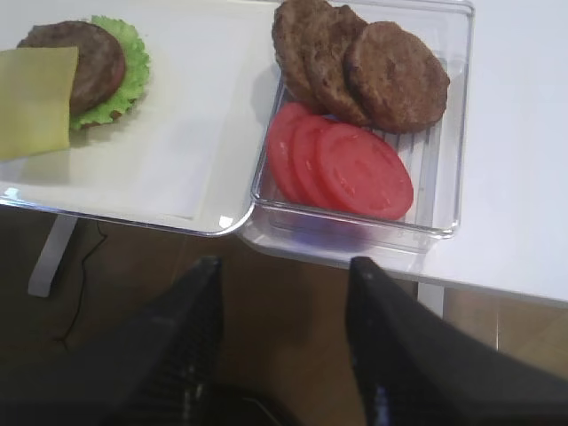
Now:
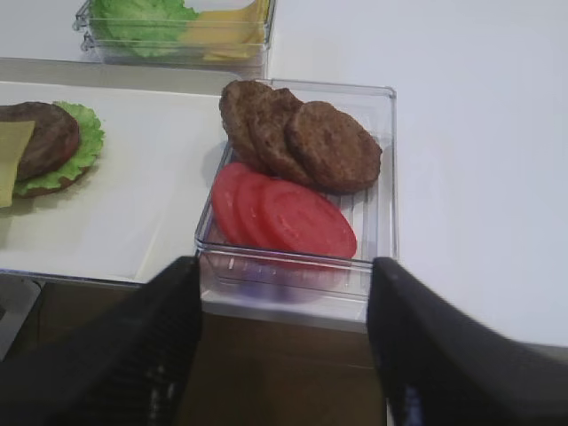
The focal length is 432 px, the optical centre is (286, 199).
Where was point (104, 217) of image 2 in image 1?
[157, 152]
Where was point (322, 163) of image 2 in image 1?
[383, 104]
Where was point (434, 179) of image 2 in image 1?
[506, 114]
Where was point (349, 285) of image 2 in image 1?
[400, 237]
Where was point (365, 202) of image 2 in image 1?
[425, 143]
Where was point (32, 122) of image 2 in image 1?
[75, 49]
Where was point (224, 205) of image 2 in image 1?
[279, 157]
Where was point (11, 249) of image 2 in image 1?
[74, 185]
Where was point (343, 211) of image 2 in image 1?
[402, 153]
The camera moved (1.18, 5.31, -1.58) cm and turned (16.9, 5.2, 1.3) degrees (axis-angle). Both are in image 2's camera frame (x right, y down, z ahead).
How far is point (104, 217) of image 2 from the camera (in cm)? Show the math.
In image 1: (157, 152)
Lens distortion: small
Without the rotation = (157, 152) rotated by (-16.9, -5.2, -1.3) degrees = (111, 285)
Parallax in y = 285 - 217 = 68 px
Pixels from centre = 285 - 199 = 86 px
Depth = (focal length * move down - pixels from centre * move ahead) / parallax = (432 * 5.31 - 86 * (-1.58)) / 68 = (2293.92 - (-135.88)) / 68 = 2429.8 / 68 = 35.7 cm
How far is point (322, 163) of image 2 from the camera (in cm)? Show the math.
In image 1: (383, 104)
Lens distortion: small
Without the rotation = (383, 104) rotated by (-16.9, -5.2, -1.3) degrees = (340, 232)
Parallax in y = 232 - 163 = 69 px
Pixels from centre = 232 - 199 = 33 px
Depth = (focal length * move down - pixels from centre * move ahead) / parallax = (432 * 5.31 - 33 * (-1.58)) / 69 = (2293.92 - (-52.14)) / 69 = 2346.06 / 69 = 34.0 cm
